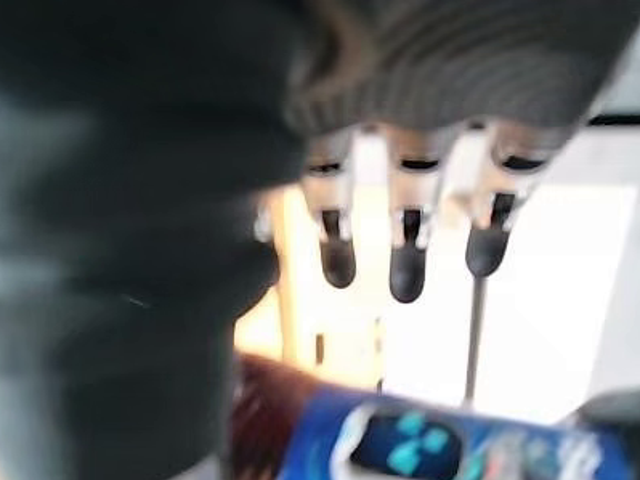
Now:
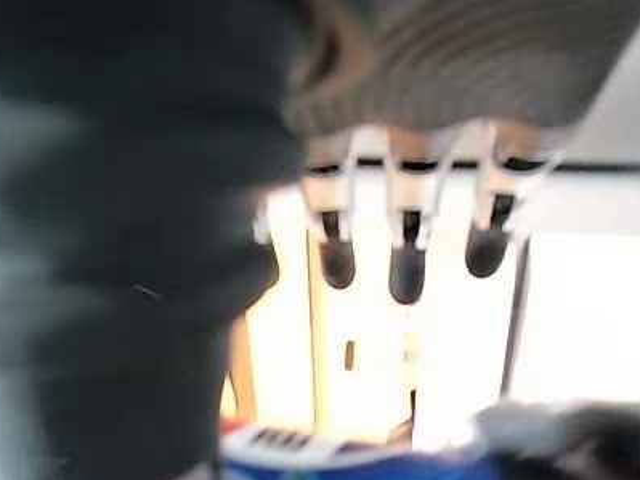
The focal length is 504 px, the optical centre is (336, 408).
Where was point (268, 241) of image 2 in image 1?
on the gripper
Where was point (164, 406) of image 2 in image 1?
on the gripper
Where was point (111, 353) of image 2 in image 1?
on the gripper
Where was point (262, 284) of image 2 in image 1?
on the gripper
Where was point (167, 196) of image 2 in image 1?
on the gripper
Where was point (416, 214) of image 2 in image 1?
on the gripper
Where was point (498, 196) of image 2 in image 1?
on the gripper
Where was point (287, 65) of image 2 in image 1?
on the gripper
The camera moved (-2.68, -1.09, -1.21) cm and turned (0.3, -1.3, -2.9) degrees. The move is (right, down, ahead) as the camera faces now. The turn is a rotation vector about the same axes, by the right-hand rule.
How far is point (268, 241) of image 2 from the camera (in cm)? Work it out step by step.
In image 1: it moves with the camera, so can't triangulate
Depth by eye ≈ 6.8 cm
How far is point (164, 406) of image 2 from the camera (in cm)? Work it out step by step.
In image 1: it moves with the camera, so can't triangulate
Depth by eye ≈ 6.1 cm
